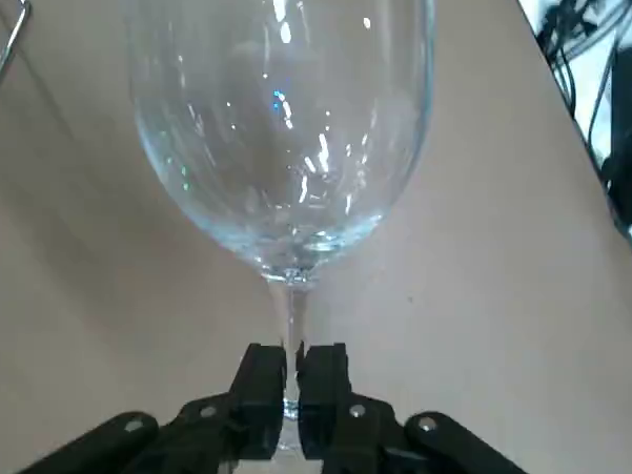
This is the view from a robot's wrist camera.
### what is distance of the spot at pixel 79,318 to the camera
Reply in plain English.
Along the camera's viewing axis, the spot at pixel 79,318 is 0.43m out.

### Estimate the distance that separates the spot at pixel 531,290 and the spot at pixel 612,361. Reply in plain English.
The spot at pixel 612,361 lies at a distance from the spot at pixel 531,290 of about 0.13m.

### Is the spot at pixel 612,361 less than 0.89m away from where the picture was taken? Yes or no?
Yes

